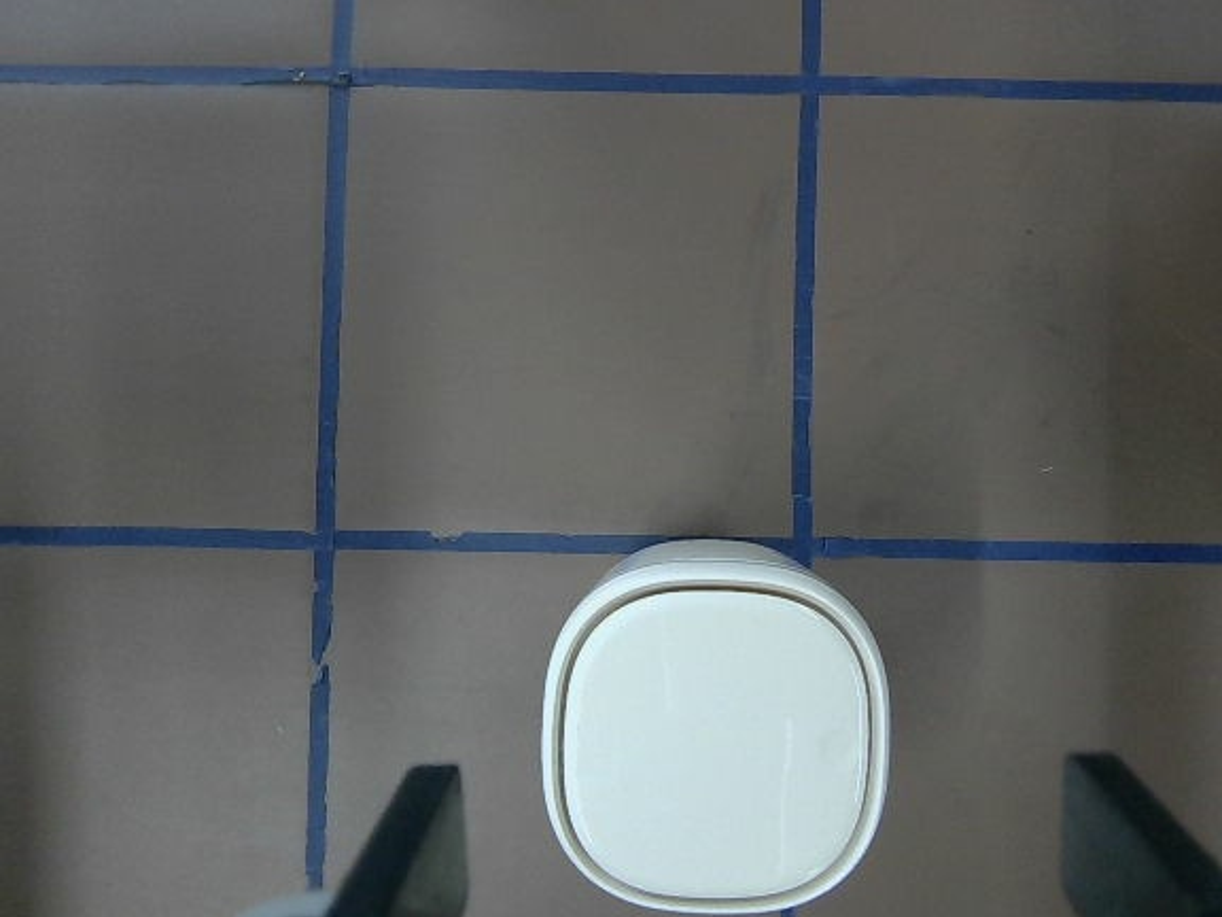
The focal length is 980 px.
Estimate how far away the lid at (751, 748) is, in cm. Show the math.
True size ≈ 12.0 cm
Edges: (556, 748), (870, 748)
Apparent size = 870 − 556 = 314 px
Depth = focal length × true size ÷ apparent size = 980 × 12.0 ÷ 314 = 37.5 cm
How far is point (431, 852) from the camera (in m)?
0.127
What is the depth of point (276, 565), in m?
0.498
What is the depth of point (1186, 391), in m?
0.504
